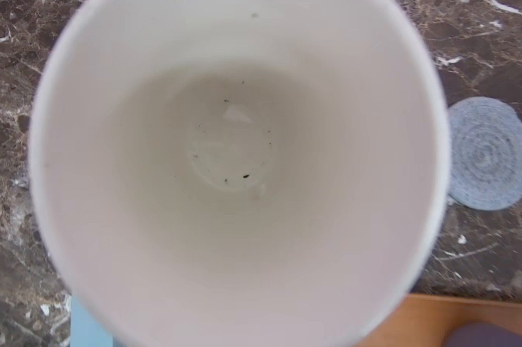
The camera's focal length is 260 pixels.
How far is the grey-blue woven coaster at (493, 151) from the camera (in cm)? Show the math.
Real size ≈ 10.7 cm
Opposite edges: (491, 98), (492, 210)
Apparent size = √((492 − 491)² + (210 − 98)²) = 112 px
Distance = focal length × real size / apparent size = 260 × 10.7 / 112 = 24.8 cm
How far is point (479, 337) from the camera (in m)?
0.232
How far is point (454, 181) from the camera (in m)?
0.261
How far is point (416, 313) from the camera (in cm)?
25.0
